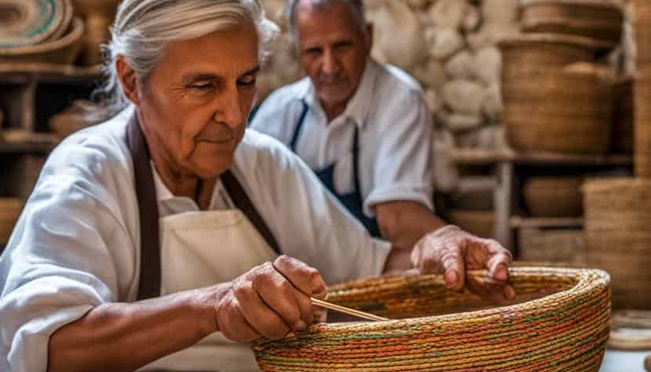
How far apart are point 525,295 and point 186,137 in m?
0.78

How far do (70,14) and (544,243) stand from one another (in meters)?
2.58

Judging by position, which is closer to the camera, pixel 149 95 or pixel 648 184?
pixel 149 95

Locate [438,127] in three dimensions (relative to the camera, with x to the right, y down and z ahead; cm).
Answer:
(64, -33, 622)

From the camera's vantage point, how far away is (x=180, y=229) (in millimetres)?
2344

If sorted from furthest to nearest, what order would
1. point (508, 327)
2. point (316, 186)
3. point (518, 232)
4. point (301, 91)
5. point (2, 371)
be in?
point (518, 232) > point (301, 91) > point (316, 186) > point (2, 371) > point (508, 327)

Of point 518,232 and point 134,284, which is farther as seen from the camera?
point 518,232

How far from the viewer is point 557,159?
5.25 metres

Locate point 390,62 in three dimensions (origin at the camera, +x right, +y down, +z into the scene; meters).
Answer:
(0.37, -0.69, 6.20)

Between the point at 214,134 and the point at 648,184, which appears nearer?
the point at 214,134

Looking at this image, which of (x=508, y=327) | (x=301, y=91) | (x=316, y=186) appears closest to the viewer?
(x=508, y=327)

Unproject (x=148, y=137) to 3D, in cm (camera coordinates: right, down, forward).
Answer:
(-39, -11, 237)

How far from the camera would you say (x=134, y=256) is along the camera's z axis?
2.27 m

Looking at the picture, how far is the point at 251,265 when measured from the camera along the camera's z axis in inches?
97.0

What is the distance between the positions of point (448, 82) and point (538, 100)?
3.60ft

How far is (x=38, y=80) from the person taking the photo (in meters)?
5.39

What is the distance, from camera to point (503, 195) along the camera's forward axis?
531cm

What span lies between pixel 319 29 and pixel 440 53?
2.35 m

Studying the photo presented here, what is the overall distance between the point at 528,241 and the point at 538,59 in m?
0.86

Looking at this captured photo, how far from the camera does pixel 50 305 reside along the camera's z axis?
1.93 m

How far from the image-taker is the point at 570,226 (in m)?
5.35

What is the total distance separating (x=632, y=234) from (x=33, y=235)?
10.7ft

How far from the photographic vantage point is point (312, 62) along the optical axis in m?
3.98
